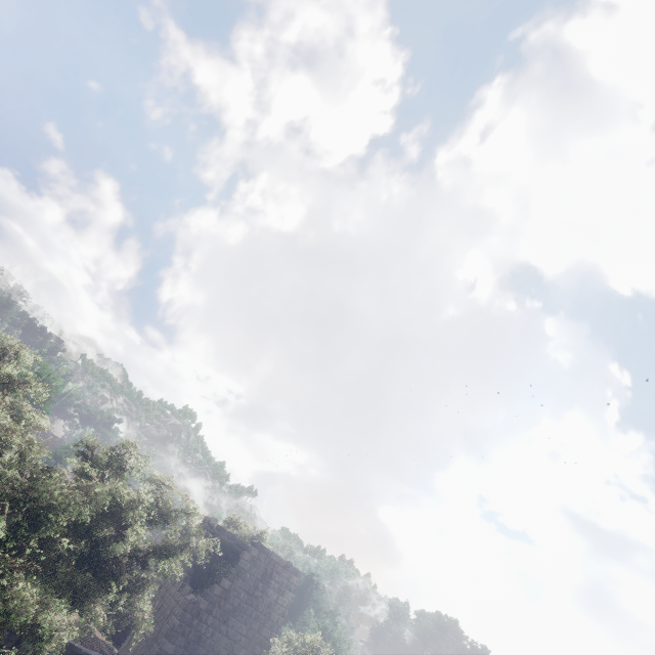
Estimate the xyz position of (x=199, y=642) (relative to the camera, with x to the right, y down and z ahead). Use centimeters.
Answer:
(-689, 1689, 1758)

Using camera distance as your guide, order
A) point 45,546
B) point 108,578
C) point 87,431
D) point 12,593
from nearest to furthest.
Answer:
point 12,593
point 45,546
point 108,578
point 87,431

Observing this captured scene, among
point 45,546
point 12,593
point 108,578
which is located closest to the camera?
point 12,593

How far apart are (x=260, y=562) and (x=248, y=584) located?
4.15 ft

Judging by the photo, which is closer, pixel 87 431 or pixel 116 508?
pixel 116 508

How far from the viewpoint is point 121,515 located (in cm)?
1120

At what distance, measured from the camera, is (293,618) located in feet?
130

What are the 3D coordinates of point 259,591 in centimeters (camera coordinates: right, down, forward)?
(-417, 1613, 2005)

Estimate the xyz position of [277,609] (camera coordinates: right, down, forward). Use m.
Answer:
(-3.07, 17.43, 20.25)

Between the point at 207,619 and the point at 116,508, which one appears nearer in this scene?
the point at 116,508

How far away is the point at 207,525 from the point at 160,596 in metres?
4.46

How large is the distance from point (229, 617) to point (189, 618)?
228cm

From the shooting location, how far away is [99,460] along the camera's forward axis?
493 inches

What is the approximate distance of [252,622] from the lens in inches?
758

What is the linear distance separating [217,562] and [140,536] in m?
15.4

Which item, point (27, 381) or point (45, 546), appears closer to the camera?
point (45, 546)

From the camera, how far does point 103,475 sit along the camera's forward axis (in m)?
12.6

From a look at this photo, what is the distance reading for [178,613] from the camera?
17.8 meters

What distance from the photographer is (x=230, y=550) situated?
23.4m

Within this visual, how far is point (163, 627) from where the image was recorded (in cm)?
1789

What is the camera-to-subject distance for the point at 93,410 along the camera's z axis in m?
79.9

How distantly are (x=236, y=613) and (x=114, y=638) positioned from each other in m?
16.5

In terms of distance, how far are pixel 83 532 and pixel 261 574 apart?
13227 mm
